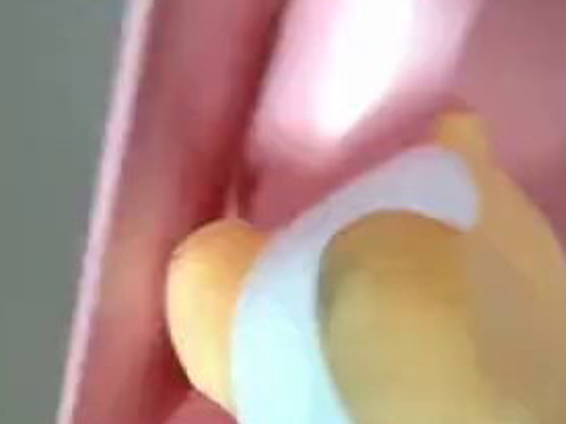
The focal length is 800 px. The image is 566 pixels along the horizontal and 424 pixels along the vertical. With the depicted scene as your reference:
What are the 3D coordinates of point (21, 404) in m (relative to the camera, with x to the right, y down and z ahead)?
(-0.130, 0.098, 0.420)

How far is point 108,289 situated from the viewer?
0.799ft

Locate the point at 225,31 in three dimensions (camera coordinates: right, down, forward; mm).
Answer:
(-16, -52, 241)

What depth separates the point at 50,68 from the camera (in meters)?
0.321

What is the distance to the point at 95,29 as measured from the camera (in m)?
0.308

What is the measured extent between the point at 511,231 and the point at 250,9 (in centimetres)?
11.2

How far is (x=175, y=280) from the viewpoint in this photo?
0.248m

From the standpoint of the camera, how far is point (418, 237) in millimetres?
178

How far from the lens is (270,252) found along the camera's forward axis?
200mm

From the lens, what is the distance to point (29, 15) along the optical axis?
1.025ft

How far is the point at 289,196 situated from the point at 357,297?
0.156 meters

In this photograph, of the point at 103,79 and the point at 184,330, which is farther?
the point at 103,79

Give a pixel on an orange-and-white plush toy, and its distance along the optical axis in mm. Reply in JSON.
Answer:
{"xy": [422, 396], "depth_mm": 162}

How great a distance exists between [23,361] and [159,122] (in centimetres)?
22.4

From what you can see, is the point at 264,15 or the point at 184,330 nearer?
the point at 184,330

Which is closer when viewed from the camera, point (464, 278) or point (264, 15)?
point (464, 278)

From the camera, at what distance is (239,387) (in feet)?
0.610

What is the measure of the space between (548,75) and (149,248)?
145mm
